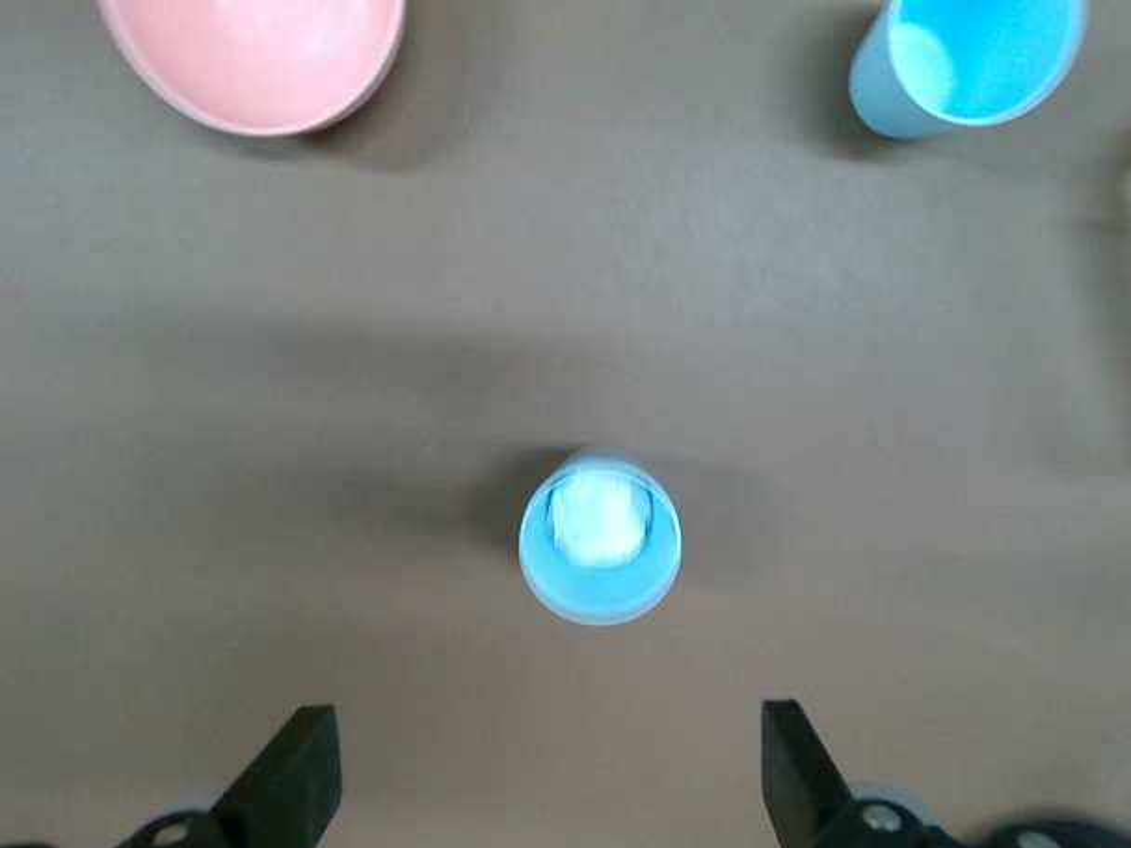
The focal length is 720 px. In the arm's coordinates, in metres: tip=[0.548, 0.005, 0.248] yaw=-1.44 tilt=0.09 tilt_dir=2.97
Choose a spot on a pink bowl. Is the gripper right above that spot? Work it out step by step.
Pink bowl: at (246, 66)
Where the gripper would land: (587, 469)
Offset right in the image ≈ -0.165 m
Offset up in the image ≈ 0.207 m
Image right, in the arm's axes = (cos(yaw), sin(yaw)) = (cos(-1.44), sin(-1.44)) = (0.130, -0.991)
Image up, in the arm's axes = (-sin(yaw), cos(yaw)) = (0.991, 0.130)
Move = offset right * image right + offset up * image up = -0.165 * (0.130, -0.991) + 0.207 * (0.991, 0.130) = (0.184, 0.190) m
New position = tip + move = (0.548, 0.005) + (0.184, 0.190) = (0.732, 0.195) m
Length of the move = sqrt(0.184^2 + 0.190^2) = 0.264 m
Lined up (within 0.02 m)? 0.264 >= 0.02, so no
